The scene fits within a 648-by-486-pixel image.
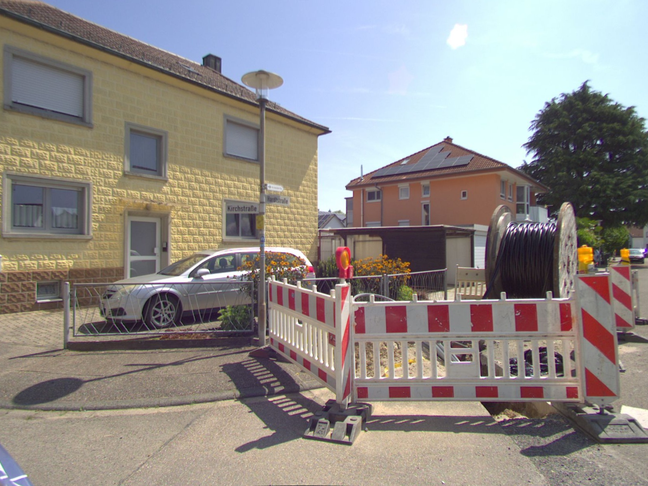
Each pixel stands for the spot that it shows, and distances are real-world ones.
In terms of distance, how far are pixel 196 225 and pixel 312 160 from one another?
21.4 ft

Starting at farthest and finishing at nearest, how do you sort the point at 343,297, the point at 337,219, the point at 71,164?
1. the point at 337,219
2. the point at 71,164
3. the point at 343,297

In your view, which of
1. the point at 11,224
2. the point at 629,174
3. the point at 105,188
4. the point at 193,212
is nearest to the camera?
the point at 11,224

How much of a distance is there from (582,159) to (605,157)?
1.82m

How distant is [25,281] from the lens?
30.0 feet

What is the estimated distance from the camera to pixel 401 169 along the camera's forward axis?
33202mm

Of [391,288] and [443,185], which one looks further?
[443,185]

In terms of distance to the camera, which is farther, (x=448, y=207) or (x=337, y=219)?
(x=337, y=219)

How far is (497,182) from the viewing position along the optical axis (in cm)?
2845

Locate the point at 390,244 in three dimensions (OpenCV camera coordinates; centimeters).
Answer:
(255, 6, 1578)

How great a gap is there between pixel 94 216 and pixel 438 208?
81.8 ft

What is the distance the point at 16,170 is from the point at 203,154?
5.28 m

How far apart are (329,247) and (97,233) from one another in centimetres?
1810

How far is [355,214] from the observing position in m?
35.3

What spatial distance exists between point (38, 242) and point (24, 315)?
1723 millimetres

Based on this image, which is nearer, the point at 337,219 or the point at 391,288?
the point at 391,288

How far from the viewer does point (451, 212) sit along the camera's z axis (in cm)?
2996

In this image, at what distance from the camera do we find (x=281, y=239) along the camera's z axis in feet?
52.3

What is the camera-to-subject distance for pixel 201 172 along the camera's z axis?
13052 mm

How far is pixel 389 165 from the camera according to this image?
35.8m

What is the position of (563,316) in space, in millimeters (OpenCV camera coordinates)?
(5612, 1676, 9727)

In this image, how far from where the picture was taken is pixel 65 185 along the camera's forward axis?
9939 mm

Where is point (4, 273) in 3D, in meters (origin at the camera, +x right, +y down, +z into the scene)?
(-7.27, 0.69, 8.88)
